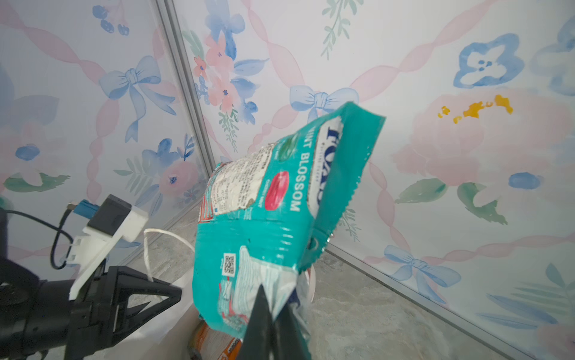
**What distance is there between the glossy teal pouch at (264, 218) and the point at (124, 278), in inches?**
9.1 inches.

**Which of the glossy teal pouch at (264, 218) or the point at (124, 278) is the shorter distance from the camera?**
The glossy teal pouch at (264, 218).

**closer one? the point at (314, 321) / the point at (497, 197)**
The point at (497, 197).

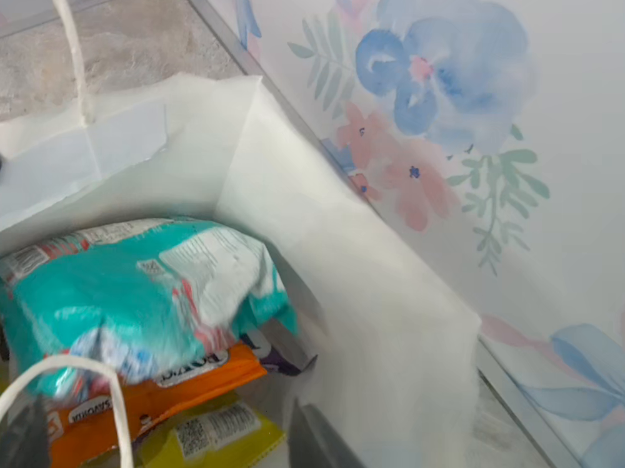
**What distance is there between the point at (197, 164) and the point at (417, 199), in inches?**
12.8 inches.

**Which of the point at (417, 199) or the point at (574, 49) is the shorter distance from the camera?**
The point at (574, 49).

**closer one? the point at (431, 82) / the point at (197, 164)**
The point at (197, 164).

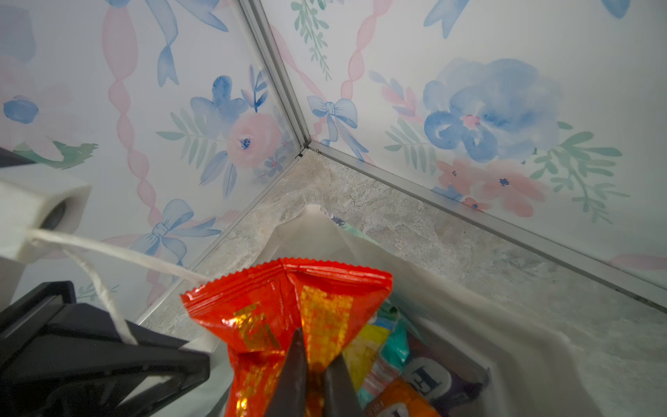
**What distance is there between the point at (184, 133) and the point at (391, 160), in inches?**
16.0 inches.

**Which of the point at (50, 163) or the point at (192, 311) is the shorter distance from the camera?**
The point at (192, 311).

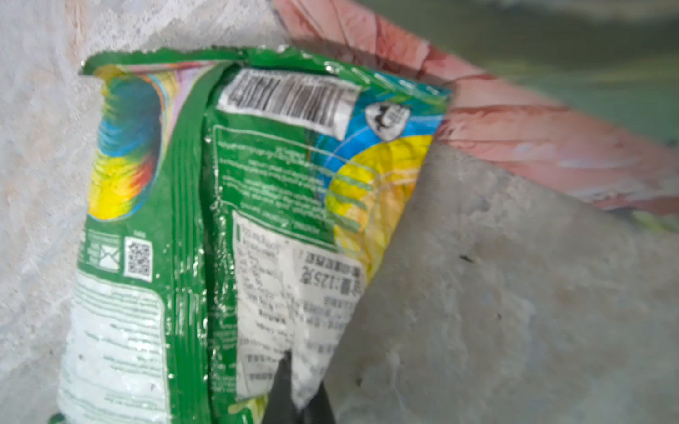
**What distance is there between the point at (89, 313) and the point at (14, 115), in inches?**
6.0 inches.

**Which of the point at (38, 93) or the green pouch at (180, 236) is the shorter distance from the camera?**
The green pouch at (180, 236).

